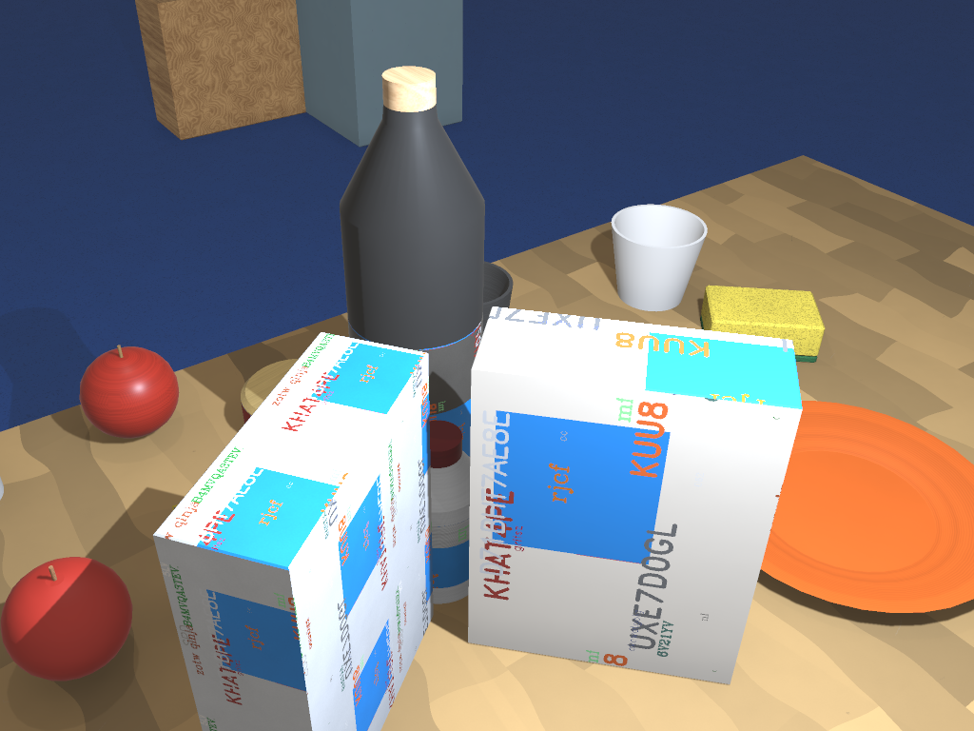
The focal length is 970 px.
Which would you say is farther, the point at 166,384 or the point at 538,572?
the point at 166,384

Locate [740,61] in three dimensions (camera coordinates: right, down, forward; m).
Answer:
(0.917, -1.100, 3.502)

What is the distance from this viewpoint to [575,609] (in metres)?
0.57

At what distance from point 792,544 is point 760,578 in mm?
40

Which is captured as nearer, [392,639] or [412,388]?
[412,388]

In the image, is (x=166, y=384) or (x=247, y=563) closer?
(x=247, y=563)

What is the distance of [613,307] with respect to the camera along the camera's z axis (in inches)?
36.74

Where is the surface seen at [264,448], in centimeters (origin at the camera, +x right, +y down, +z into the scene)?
(-10.1, 3.8, 43.9)

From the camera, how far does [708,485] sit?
1.638 feet

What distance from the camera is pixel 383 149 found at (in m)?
0.55

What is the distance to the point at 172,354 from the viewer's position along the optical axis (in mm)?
1934

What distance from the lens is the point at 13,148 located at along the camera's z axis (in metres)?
2.75

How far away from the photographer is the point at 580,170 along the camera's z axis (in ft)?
8.84

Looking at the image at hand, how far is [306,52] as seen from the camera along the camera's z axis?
2.87 metres

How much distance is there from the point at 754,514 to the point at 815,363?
1.309 ft

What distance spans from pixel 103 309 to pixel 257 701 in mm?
1793

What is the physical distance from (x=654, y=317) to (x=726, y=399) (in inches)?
18.11
